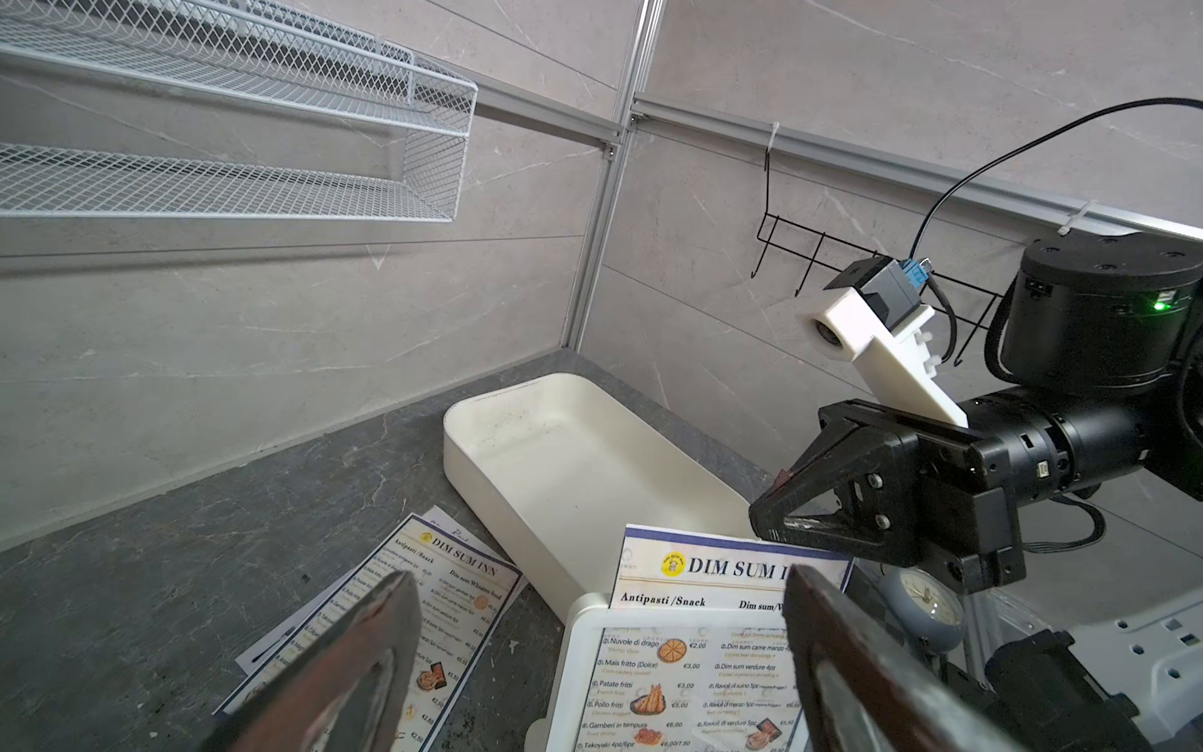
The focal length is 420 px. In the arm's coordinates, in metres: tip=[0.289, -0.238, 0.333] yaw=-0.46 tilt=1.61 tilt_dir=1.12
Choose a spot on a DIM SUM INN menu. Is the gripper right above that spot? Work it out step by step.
DIM SUM INN menu: at (695, 687)
Spot straight below the gripper: below the image
Offset right in the image ≈ 0.087 m
Offset up in the image ≈ 0.076 m
Image right, in the arm's axes = (cos(yaw), sin(yaw)) = (cos(-0.46), sin(-0.46)) = (0.896, -0.444)
Image up, in the arm's axes = (-sin(yaw), cos(yaw)) = (0.444, 0.896)
Move = offset right * image right + offset up * image up = 0.087 * (0.896, -0.444) + 0.076 * (0.444, 0.896) = (0.112, 0.029) m
Target = tip + move = (0.289, -0.238) + (0.112, 0.029) = (0.401, -0.209) m
Length of the move = sqrt(0.112^2 + 0.029^2) = 0.116 m
Lined up (within 0.02 m)? 0.116 >= 0.02, so no
